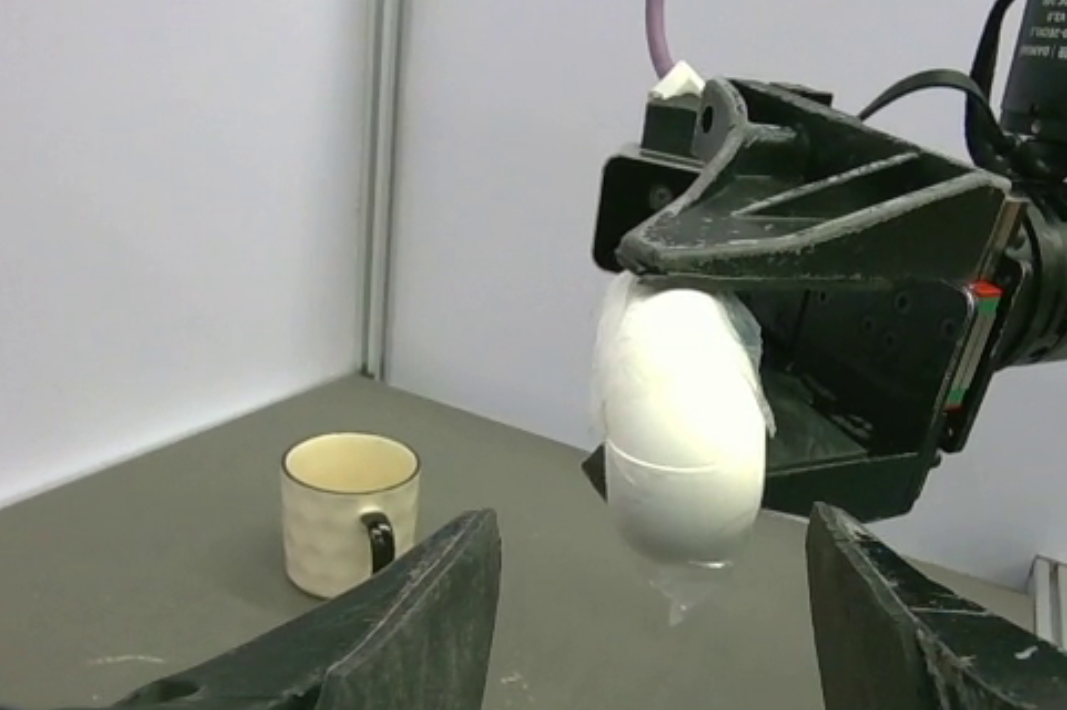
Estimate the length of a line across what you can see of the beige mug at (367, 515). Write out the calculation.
Actual size ~ 8.4 cm
Edges: (282, 515), (415, 515)
Size in pixels = 415 - 282 = 133 px
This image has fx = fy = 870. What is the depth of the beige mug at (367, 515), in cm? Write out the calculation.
Depth = focal length * actual size / size in pixels = 870 * 8.4 / 133 = 54.9 cm
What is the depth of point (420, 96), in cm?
88.7
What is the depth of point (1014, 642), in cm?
9.1
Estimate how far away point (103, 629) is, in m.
0.52
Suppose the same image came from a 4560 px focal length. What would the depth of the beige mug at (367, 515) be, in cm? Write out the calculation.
Depth = focal length * actual size / size in pixels = 4560 * 8.4 / 133 = 288.0 cm
